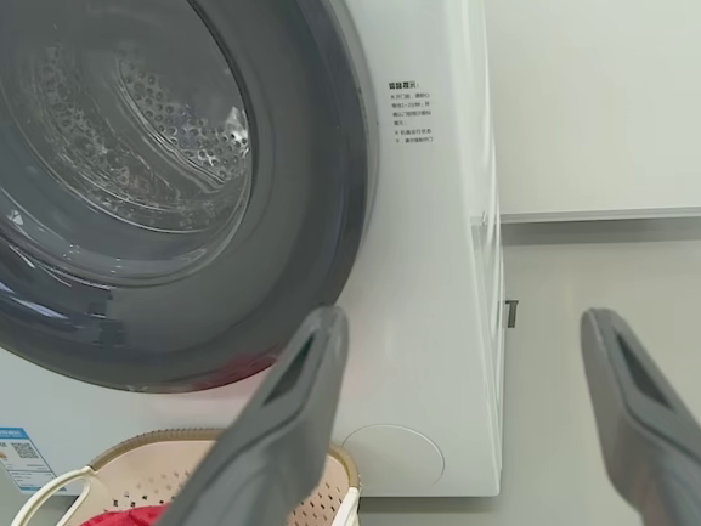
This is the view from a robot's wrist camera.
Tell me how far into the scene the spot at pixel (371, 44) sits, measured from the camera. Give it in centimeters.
43.1 centimeters

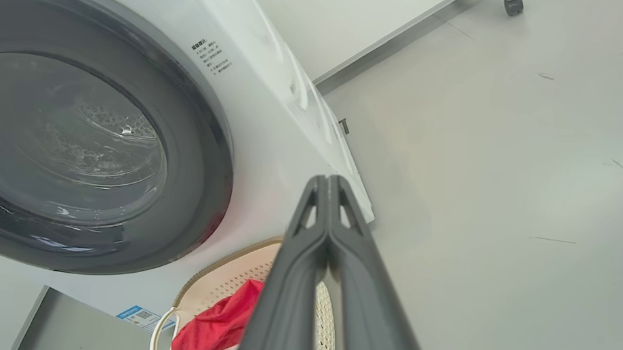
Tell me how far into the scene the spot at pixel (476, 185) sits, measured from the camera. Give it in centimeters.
61.2 centimeters

